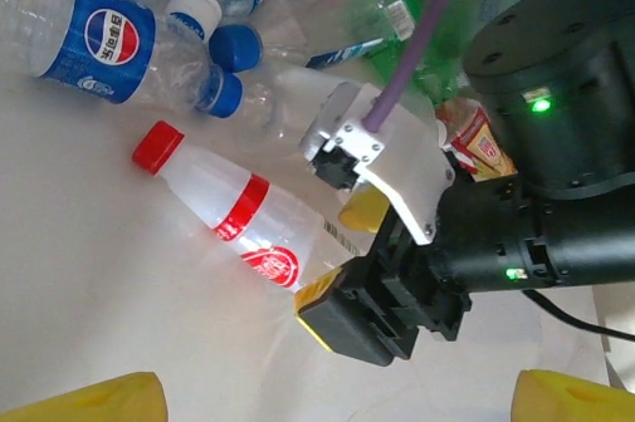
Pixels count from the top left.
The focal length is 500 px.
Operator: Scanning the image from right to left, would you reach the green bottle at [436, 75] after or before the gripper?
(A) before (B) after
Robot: A
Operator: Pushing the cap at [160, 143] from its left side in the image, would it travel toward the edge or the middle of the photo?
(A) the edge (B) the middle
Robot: B
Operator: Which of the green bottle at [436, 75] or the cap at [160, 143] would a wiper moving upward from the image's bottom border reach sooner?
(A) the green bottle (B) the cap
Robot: B
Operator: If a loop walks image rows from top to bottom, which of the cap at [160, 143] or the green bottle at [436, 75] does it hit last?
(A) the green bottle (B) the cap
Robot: B
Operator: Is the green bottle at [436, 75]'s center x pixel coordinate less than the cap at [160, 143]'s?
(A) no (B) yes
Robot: A
